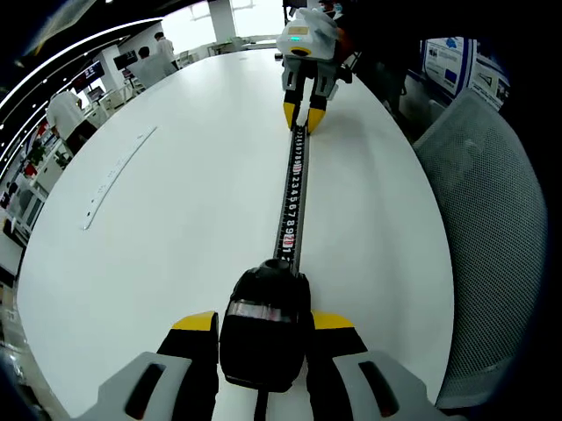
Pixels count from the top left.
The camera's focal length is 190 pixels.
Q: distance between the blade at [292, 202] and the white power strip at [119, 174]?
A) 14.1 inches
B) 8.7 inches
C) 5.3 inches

A

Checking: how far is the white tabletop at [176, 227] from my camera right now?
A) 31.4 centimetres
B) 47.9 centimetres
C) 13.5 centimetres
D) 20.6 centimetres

D

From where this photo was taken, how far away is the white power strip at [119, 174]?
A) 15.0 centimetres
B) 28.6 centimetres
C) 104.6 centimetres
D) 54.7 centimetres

B

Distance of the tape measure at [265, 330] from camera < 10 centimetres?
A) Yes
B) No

A

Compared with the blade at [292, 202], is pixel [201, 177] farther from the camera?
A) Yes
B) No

A

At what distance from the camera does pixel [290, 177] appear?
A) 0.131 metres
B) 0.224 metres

B

